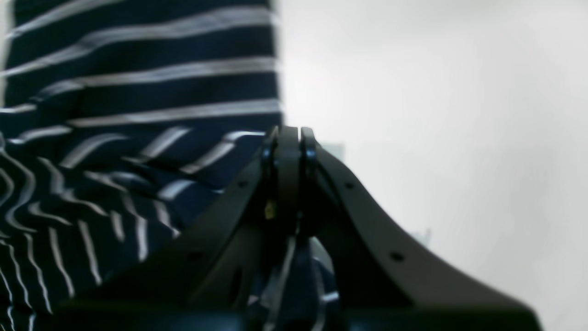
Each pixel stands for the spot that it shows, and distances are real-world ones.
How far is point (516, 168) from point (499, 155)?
1.7 cm
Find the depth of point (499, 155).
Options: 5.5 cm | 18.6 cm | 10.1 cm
18.6 cm
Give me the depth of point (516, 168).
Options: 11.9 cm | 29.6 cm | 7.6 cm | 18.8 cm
18.8 cm
